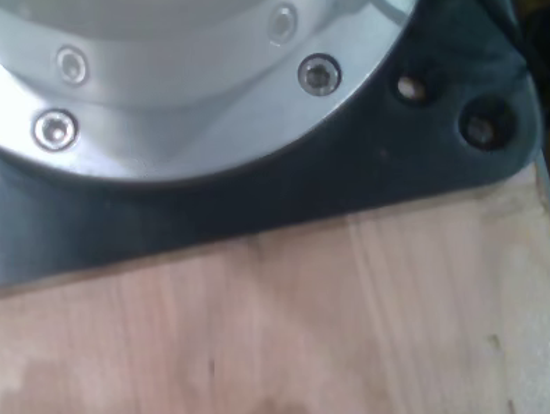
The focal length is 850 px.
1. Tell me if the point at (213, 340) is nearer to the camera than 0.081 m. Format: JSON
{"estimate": false}
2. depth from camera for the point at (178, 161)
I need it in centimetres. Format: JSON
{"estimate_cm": 16.5}
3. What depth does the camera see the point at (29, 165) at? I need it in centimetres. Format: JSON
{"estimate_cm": 16.8}
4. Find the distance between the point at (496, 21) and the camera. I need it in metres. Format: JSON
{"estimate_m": 0.175}
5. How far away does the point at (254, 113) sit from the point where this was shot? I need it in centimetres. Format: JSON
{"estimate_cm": 16.7}
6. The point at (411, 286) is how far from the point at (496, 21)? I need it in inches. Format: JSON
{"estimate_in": 2.2}
